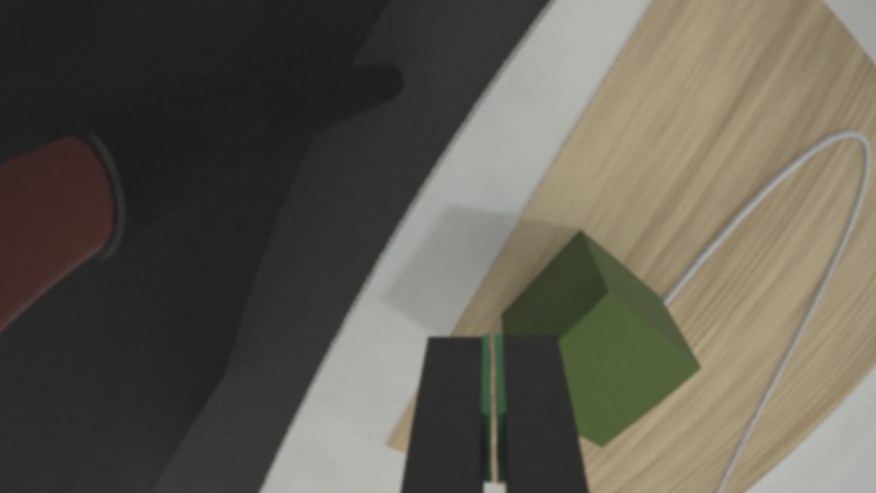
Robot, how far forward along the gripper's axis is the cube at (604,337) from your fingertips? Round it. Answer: 6 cm
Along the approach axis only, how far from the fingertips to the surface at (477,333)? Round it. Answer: 12 cm
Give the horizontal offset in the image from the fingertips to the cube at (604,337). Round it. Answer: right 4 cm
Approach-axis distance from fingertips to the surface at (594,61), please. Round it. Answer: 12 cm
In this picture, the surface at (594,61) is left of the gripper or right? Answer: right
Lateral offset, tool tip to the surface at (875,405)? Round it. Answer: right 35 cm
